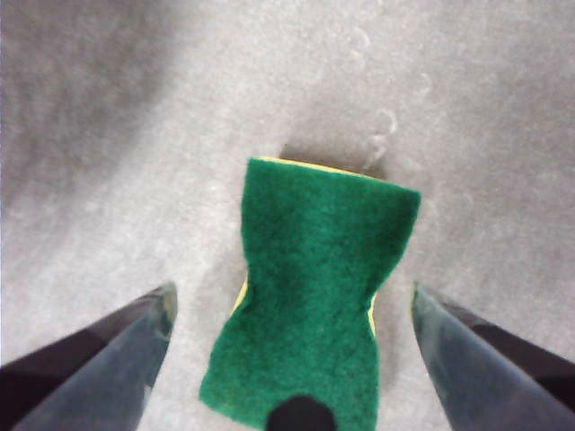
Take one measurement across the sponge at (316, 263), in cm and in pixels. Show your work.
Physical span ~ 8.7 cm
Endpoints: (289, 399), (335, 169)
Span in the image = sqrt((335 - 289)**2 + (399 - 169)**2) = 235 px
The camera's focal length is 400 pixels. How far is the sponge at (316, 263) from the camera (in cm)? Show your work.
Depth = focal length * physical span / span in the image = 400 * 8.7 / 235 = 14.8 cm
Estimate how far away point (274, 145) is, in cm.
18.8
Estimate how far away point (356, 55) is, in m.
0.19
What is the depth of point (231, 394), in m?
0.15
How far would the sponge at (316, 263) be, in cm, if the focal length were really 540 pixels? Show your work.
Depth = focal length * physical span / span in the image = 540 * 8.7 / 235 = 20.0 cm
